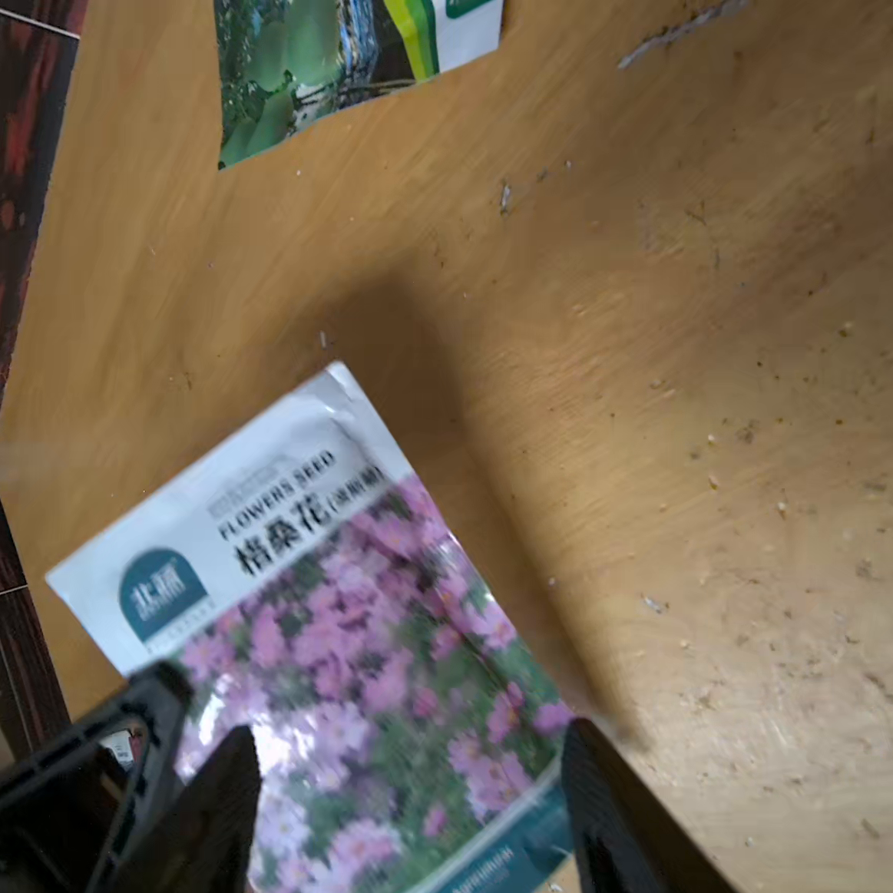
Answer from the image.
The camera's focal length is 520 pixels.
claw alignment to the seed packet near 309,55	left: 4.2 cm; up: 13.4 cm
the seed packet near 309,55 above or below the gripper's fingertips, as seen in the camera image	above
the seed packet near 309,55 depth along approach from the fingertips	21.5 cm
